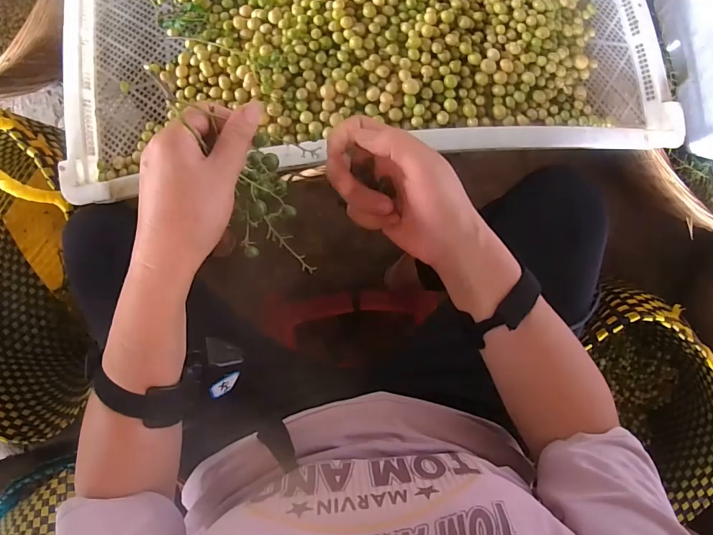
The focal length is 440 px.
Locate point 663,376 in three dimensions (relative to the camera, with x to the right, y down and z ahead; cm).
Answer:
(82.0, 26.4, 93.1)

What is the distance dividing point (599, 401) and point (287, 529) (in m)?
0.263

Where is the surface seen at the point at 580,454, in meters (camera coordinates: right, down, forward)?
(0.178, 0.138, 0.288)

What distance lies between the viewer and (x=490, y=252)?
30.8 cm

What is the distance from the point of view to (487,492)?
0.745 feet

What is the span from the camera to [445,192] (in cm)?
29.0

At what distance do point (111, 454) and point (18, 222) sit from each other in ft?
3.391

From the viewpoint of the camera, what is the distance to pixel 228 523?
0.227 m

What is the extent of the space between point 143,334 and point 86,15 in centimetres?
51.9

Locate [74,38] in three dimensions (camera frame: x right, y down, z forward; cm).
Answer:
(-36.8, -32.5, 45.5)

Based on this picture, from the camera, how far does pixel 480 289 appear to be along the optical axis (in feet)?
1.038

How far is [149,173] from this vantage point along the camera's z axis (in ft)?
0.820

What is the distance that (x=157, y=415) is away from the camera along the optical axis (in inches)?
10.91

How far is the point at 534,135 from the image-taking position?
0.481m

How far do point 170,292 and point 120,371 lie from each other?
0.222 ft

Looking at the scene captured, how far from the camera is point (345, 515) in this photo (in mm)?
219
